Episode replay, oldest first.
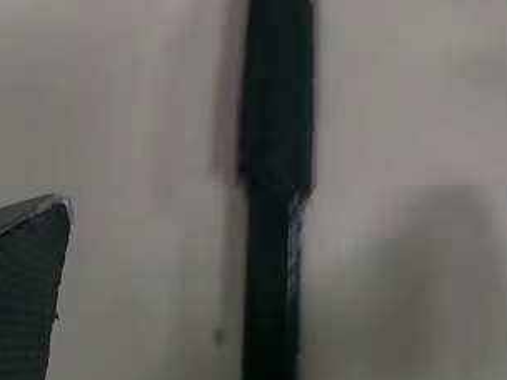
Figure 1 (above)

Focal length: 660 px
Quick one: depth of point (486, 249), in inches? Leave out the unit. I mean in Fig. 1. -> 4.3
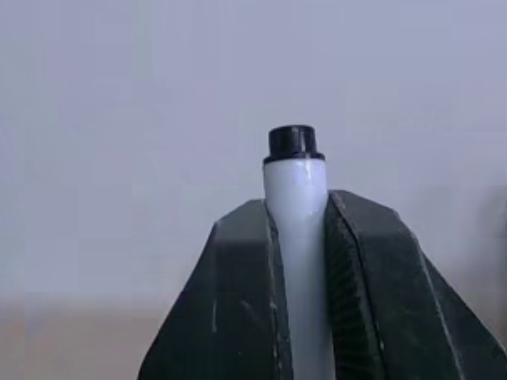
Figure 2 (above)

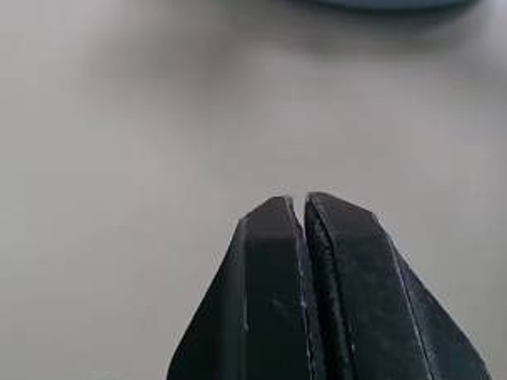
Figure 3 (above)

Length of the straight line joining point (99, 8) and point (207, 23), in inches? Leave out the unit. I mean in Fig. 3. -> 2.2
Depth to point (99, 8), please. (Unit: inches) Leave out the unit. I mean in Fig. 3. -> 12.7
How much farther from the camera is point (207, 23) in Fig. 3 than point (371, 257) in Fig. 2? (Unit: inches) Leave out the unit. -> 9.7
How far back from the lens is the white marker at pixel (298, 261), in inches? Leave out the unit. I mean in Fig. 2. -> 3.7
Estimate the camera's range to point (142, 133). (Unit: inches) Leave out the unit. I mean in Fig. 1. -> 4.9
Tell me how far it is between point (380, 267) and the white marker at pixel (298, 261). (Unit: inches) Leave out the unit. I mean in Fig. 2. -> 0.9
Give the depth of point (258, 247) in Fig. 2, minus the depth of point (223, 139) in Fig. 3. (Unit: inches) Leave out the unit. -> -6.8
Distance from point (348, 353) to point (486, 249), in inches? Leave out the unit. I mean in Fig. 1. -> 1.1
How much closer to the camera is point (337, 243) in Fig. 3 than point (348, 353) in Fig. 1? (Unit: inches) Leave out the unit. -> 1.2
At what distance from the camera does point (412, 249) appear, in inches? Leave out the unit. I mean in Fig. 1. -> 4.4
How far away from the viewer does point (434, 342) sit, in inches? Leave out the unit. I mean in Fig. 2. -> 2.6
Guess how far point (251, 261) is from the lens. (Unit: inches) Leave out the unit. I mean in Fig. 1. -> 4.5
